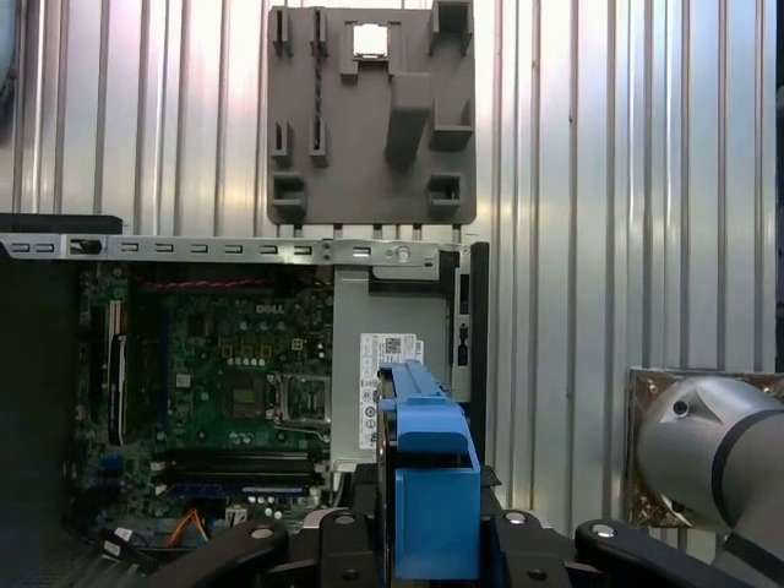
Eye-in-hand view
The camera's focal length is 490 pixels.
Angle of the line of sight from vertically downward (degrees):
3 deg
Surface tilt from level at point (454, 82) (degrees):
3 deg
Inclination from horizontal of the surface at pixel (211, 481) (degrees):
20 deg
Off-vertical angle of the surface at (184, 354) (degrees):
89 deg
